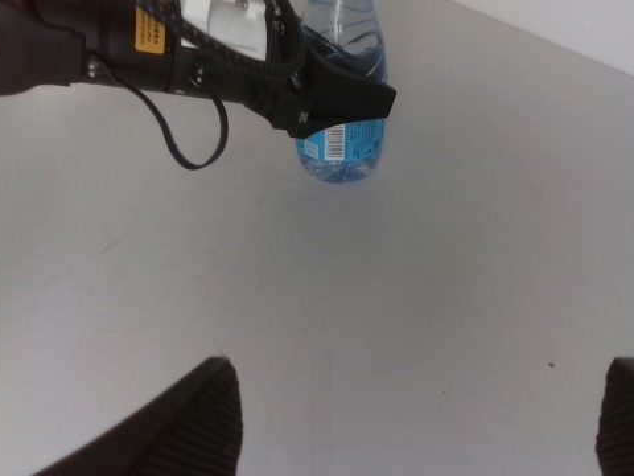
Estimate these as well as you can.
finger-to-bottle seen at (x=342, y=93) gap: 29.1 cm
